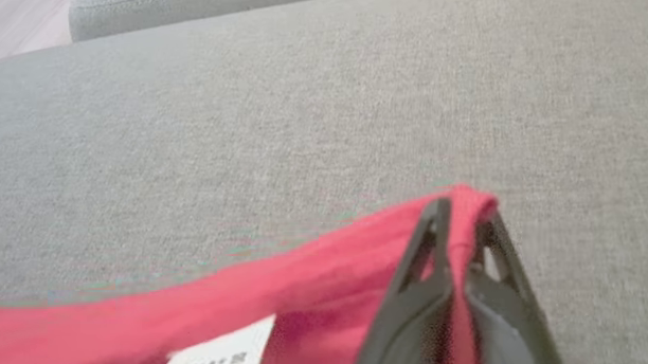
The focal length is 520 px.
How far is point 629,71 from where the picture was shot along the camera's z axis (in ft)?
0.736

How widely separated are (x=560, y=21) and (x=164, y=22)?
1.505ft

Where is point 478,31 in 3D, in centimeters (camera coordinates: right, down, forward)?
(8.7, -8.7, 28.8)

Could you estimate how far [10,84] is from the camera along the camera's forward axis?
453 mm

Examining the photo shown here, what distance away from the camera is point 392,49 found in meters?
0.302

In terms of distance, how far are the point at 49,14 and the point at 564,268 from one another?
1.729 meters

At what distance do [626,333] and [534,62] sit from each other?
0.148 m

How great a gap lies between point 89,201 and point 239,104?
8.9 cm

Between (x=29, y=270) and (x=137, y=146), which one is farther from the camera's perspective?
(x=137, y=146)

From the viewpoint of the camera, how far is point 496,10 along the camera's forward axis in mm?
300

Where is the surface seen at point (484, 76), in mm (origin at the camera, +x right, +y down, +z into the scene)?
(81, -54, 257)

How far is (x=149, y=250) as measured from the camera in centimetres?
25.8

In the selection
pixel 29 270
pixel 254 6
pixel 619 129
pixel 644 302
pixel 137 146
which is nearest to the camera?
pixel 644 302

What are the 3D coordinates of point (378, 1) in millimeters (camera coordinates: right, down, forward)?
(37, -124, 360)

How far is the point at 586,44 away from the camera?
248mm

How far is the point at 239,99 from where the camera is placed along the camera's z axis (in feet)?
1.037

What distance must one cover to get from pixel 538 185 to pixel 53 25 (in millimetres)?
1603

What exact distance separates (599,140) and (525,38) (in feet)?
0.292

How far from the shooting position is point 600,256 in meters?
0.173

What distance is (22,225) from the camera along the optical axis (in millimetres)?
305

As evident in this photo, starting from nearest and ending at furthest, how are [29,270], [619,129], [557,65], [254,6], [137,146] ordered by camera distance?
[619,129], [557,65], [29,270], [137,146], [254,6]

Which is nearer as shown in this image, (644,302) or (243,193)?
(644,302)
